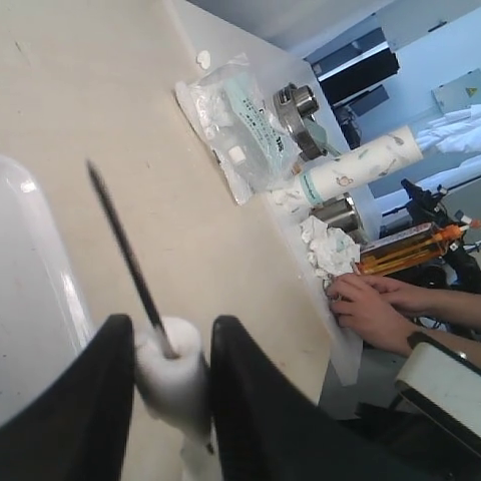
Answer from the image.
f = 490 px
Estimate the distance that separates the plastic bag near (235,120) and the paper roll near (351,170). Between the plastic bag and the paper roll, the distance is 0.235 m.
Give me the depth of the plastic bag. By my estimate, the plastic bag is 0.785 m from the camera.
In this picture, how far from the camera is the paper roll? Along the camera's viewing axis, the paper roll is 0.861 m out.
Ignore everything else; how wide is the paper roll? The paper roll is roughly 0.062 m across.
